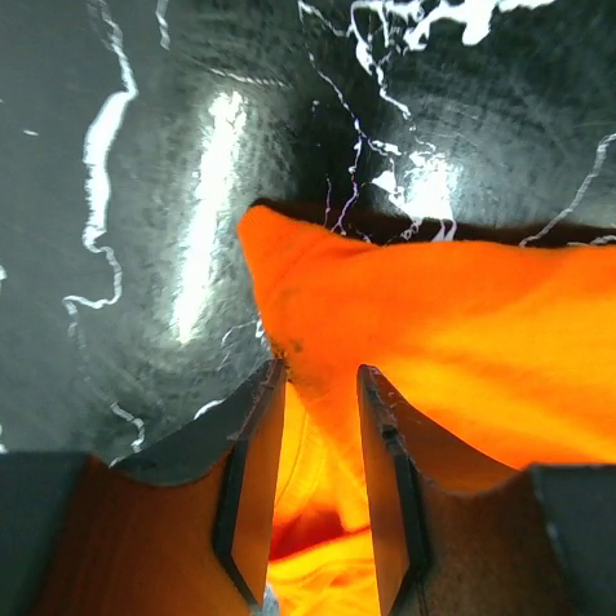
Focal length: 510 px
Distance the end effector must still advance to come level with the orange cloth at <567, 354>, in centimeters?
1.1 cm
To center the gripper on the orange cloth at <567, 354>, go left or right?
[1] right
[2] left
[1] right
